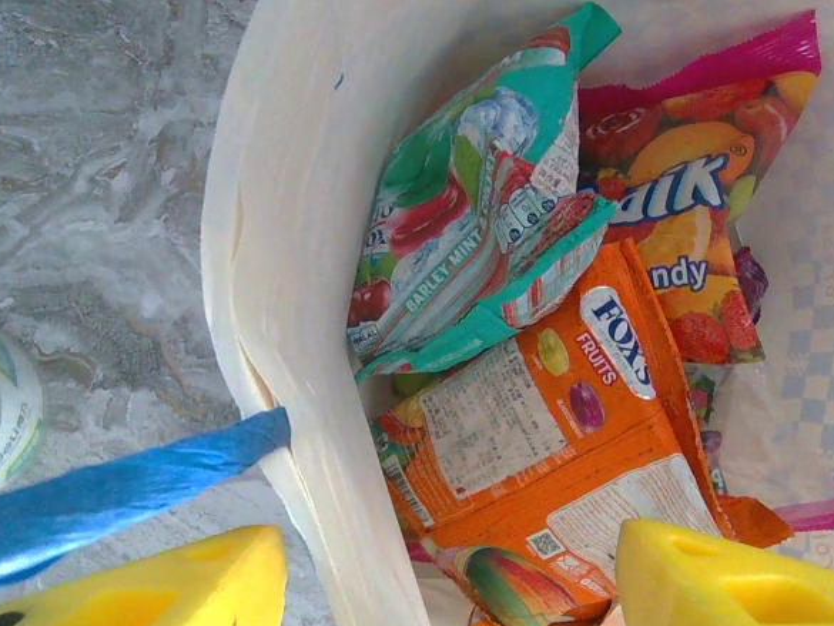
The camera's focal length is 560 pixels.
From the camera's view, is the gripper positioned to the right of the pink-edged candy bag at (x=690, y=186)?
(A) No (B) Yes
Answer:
A
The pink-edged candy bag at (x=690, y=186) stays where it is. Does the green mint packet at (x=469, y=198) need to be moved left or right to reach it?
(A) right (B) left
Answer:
A
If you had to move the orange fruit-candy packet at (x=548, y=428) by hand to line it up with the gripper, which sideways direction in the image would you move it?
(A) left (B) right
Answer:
A
